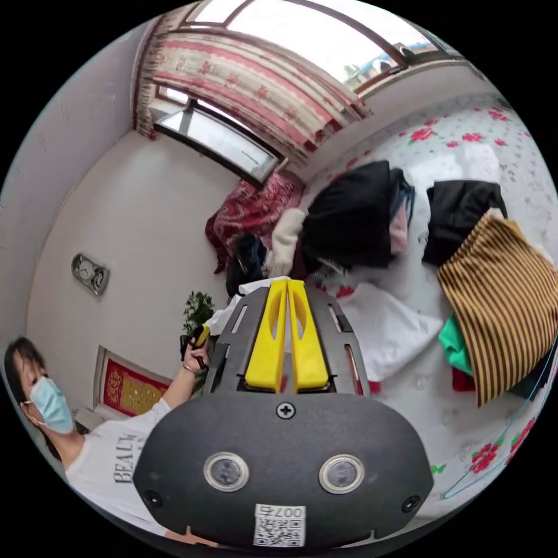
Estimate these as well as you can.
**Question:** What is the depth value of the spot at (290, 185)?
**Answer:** 1168 millimeters

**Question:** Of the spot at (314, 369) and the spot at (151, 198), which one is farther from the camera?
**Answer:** the spot at (151, 198)

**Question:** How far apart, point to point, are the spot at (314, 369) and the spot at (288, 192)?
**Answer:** 1317 millimeters

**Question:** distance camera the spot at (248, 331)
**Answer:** 78 millimeters

